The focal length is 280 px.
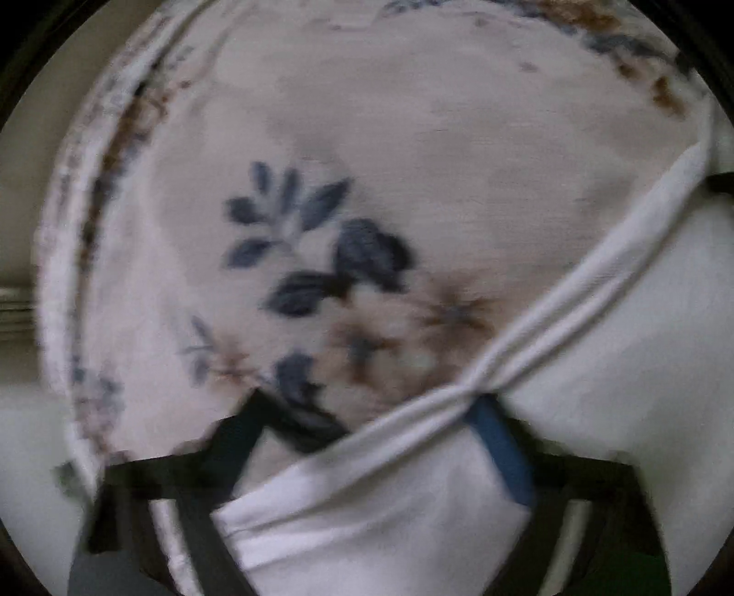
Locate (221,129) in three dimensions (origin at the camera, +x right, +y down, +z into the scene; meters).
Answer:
(-0.068, -0.084, 0.097)

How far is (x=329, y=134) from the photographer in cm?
9.0

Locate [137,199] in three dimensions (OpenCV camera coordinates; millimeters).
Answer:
(-132, -64, 111)

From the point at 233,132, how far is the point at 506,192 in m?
0.115

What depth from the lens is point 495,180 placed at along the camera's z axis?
0.082m

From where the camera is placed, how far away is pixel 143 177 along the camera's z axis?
10.8 cm

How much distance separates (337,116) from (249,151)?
0.129 ft

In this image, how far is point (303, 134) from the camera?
92 millimetres

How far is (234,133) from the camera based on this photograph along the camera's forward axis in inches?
3.80

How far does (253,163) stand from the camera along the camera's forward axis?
0.097 metres

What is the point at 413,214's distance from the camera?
0.091 meters

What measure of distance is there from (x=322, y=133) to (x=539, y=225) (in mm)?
86

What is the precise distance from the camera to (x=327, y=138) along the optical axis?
0.297 feet

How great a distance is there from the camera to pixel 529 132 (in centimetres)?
7.1

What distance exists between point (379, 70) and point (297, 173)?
0.055 meters

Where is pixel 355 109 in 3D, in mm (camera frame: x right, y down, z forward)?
(-5, -76, 87)

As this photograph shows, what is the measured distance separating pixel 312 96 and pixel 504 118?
0.074m
